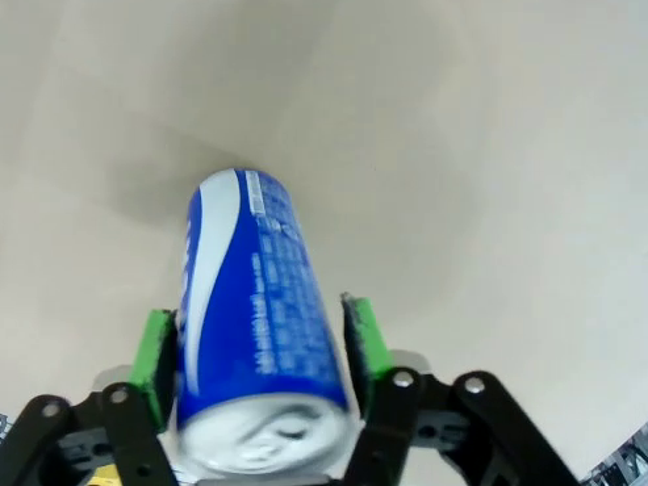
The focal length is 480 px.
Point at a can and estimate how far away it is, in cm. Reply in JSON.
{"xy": [263, 405], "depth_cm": 10.4}
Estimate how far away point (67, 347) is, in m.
0.275
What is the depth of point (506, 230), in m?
0.259
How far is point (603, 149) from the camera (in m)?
0.238
